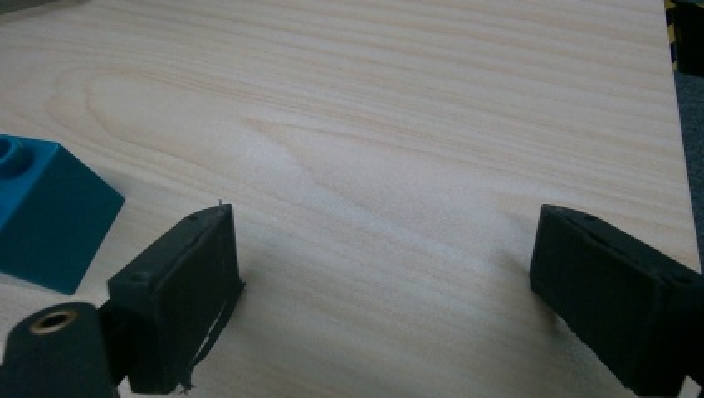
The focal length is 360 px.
**Question:** Camera-to-surface at 487,276 range?
(A) 5.4 cm
(B) 10.1 cm
**Answer:** (B) 10.1 cm

**Question:** I'd like to know which is nearer the camera: the surface at 40,110 or the surface at 63,277.
(A) the surface at 63,277
(B) the surface at 40,110
**Answer:** (A) the surface at 63,277

**Question:** What is the true 3D distance from the surface at 547,345 to the surface at 487,276?
(A) 2.2 cm
(B) 1.1 cm
**Answer:** (A) 2.2 cm

**Question:** Next: depth of the surface at 342,113 minus depth of the surface at 553,219.
(A) 24.5 cm
(B) 11.2 cm
(C) 53.6 cm
(D) 5.1 cm
**Answer:** (D) 5.1 cm

**Question:** is the surface at 547,345 closer than 20 cm to the camera
(A) No
(B) Yes
**Answer:** (B) Yes

